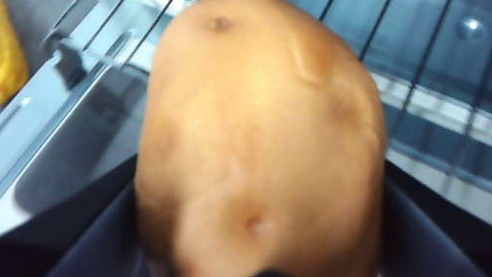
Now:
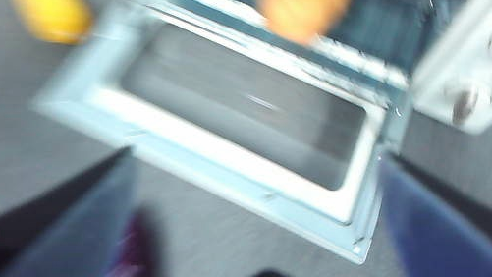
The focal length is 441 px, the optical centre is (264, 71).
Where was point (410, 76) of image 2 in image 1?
out of view
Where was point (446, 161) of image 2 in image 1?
out of view
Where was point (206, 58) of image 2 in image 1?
hidden
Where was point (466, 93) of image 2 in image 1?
out of view
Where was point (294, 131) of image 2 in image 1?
hidden
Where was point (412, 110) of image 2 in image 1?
out of view
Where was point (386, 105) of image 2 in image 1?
out of view
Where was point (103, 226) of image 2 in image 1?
on the gripper
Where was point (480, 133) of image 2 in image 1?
out of view
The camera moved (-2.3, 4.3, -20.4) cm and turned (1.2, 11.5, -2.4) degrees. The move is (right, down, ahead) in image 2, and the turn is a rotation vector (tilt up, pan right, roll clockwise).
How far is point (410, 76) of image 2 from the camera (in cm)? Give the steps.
Match in image 1: out of view, so can't triangulate
Depth by eye ≈ 39.2 cm
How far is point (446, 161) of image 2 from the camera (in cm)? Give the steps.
Match in image 1: out of view, so can't triangulate
Depth by eye ≈ 42.3 cm
